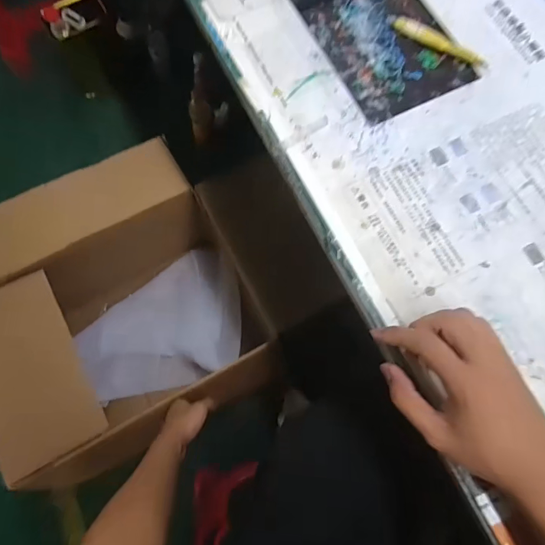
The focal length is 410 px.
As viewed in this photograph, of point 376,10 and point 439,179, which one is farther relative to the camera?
point 376,10

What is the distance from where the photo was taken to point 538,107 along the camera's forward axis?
451 mm

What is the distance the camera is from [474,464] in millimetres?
335

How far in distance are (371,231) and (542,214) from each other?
0.178 metres

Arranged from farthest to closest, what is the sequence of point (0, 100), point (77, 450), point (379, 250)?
point (0, 100) → point (77, 450) → point (379, 250)

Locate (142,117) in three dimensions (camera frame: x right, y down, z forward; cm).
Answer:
(-50.5, -60.1, 153.2)

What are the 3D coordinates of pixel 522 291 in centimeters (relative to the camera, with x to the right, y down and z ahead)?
(24.1, 1.8, 40.3)

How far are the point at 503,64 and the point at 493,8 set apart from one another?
0.263ft

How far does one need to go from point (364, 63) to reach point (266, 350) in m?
0.529

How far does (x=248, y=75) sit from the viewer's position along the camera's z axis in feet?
1.465

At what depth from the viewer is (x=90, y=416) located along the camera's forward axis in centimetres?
77.5

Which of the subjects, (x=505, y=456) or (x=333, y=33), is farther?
(x=333, y=33)

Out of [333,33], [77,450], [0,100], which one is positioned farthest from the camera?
[0,100]

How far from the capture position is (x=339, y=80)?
0.450m

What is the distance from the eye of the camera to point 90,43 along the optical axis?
1252 mm

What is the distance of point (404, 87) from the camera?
45.3 centimetres

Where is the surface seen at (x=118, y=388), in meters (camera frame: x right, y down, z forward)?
(-0.392, 0.294, 1.038)

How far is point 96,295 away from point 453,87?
84.7cm

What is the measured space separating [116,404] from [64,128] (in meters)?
0.935

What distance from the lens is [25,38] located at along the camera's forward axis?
4.096 feet

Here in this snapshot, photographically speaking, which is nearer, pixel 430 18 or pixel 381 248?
pixel 381 248

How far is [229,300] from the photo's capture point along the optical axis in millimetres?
1025

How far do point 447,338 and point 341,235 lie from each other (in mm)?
135
